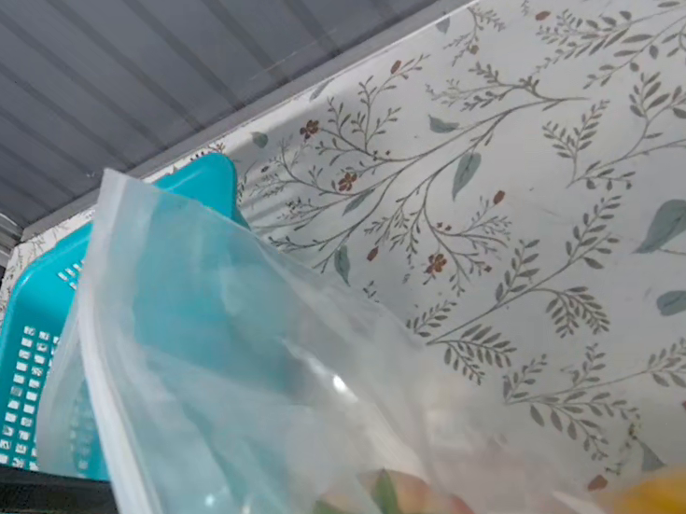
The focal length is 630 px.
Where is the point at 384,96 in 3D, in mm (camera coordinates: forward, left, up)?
(504, -23, 113)

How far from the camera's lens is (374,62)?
528 mm

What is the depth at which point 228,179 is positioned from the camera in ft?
1.299

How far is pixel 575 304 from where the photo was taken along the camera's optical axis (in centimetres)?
36.0

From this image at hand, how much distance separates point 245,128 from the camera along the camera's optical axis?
1.931 feet

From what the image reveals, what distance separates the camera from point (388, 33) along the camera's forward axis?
533mm

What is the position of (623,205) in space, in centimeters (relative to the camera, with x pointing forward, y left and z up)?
(37.1, -13.7, 2.4)

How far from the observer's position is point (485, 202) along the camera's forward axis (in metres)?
0.415

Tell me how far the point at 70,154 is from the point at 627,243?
0.587 m

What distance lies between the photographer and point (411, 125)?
47.7 cm

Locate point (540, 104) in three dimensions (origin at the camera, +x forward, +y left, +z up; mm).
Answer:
(426, -111, 85)

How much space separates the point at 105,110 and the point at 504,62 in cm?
40.5

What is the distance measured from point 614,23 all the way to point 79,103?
482 mm

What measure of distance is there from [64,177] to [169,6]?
0.300m

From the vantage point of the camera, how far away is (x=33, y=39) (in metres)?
0.564

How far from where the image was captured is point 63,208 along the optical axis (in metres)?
0.776
